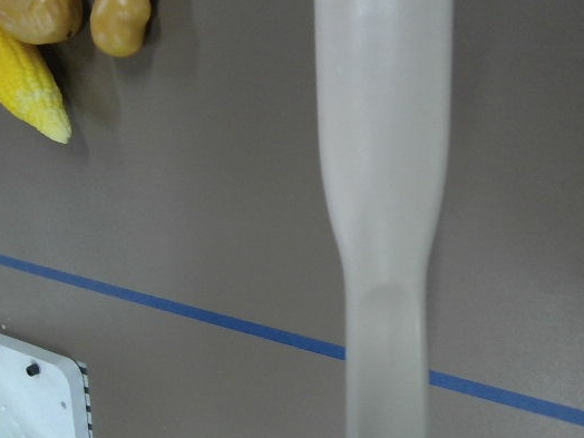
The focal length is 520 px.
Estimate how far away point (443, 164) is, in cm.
14.2
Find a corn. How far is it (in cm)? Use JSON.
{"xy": [19, 77], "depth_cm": 36.2}
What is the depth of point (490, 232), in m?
0.299
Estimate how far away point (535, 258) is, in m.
0.293
